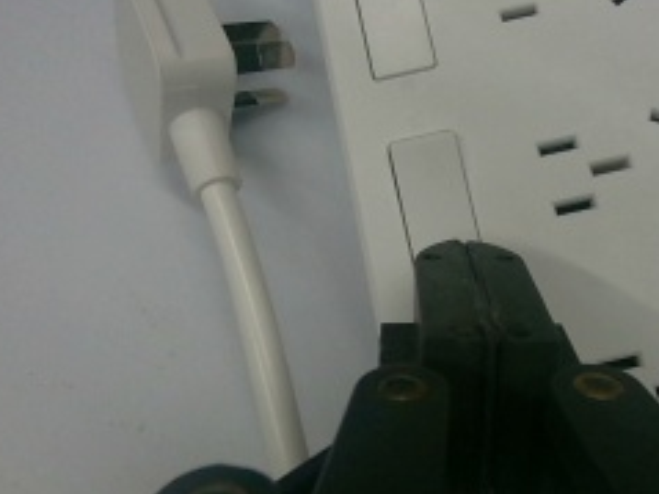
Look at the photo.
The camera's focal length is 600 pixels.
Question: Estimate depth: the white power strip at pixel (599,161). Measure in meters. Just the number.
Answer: 0.110

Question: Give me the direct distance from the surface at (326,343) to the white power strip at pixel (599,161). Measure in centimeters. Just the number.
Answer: 7.1

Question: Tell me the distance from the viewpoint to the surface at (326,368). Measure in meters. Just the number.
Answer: 0.138

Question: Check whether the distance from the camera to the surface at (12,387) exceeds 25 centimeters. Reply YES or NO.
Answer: NO

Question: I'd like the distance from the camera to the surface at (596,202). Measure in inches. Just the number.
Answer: 4.3

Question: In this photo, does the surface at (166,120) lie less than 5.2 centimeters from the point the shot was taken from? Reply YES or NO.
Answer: NO

